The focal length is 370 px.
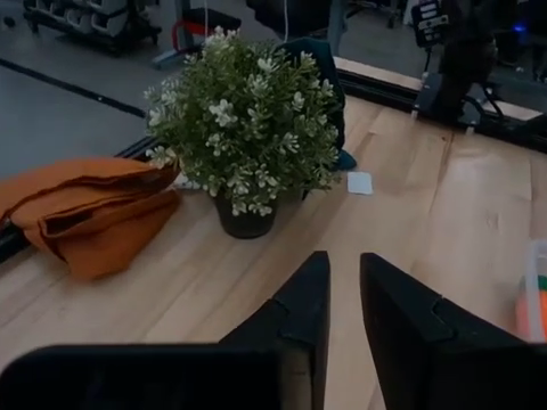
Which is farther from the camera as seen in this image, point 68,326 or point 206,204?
point 206,204

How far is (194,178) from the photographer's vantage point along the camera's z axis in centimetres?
32.9

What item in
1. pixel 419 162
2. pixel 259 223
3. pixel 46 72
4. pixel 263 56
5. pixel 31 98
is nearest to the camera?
pixel 263 56

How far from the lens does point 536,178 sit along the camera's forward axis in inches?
23.28

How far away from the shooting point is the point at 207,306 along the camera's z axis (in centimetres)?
37.7

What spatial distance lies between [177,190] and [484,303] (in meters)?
0.407

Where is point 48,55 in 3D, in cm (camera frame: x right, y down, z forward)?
(-191.8, -128.6, 337.6)

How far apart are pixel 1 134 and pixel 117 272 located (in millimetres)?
2618

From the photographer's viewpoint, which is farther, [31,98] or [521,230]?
[31,98]

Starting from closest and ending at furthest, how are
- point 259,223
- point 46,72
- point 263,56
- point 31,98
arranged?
point 263,56
point 259,223
point 31,98
point 46,72

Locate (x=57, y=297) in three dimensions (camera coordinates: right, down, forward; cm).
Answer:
(-20.9, 9.1, 38.0)

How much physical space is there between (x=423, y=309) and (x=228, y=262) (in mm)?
367

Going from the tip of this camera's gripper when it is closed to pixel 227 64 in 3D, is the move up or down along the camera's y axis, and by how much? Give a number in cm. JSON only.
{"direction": "up", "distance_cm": 14.0}

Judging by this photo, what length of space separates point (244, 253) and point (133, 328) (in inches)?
5.39

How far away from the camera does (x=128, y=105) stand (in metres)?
2.823

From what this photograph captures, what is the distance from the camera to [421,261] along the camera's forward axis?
0.436 m

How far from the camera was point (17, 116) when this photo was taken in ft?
8.668

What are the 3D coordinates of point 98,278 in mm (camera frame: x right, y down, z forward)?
(-179, 76, 400)

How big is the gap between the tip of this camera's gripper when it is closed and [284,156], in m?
0.229

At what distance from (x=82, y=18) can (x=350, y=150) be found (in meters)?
3.653

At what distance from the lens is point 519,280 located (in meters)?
0.420

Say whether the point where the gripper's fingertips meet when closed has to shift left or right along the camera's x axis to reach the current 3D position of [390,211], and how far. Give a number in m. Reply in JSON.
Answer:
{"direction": "right", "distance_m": 0.142}

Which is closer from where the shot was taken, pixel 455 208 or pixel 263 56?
pixel 263 56

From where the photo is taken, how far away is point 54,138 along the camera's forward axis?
2471 mm

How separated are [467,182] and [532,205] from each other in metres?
0.102

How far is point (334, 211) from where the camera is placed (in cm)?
49.8

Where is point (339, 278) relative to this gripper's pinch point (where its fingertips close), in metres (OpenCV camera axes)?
(0.053, 0.063, 0.304)
